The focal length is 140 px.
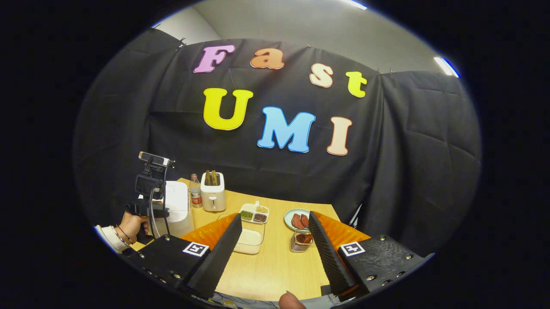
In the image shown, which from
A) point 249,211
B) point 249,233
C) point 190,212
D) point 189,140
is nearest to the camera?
point 190,212

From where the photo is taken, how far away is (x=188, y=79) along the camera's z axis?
0.665 metres

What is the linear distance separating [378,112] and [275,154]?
94.8cm

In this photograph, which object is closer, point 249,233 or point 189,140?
point 249,233

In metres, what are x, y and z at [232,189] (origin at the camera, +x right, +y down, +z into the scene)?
(-0.312, 0.260, 0.933)

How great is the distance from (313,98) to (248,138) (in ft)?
1.758

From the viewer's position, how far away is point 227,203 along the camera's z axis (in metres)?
0.735

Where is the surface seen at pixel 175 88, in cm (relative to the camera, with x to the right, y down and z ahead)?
(-70.4, -55.2, 65.2)

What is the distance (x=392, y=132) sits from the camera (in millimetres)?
785

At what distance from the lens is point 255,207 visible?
2.419 ft

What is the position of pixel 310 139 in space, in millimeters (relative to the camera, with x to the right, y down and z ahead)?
(233, -137, 896)

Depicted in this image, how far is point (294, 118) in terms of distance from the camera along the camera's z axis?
0.854 meters

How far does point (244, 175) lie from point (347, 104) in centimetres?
95.4

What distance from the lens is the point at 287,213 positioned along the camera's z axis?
2.329 feet

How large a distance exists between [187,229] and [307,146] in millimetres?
857

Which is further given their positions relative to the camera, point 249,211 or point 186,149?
point 186,149

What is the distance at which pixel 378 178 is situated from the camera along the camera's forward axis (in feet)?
2.736

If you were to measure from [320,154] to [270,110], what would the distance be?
478mm

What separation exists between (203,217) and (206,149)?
0.492 metres

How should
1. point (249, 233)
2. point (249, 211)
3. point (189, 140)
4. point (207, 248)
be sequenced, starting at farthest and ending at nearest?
point (189, 140) → point (249, 211) → point (249, 233) → point (207, 248)

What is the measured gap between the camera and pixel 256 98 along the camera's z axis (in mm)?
793

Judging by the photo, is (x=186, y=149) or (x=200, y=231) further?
(x=186, y=149)

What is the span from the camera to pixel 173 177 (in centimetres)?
80.3
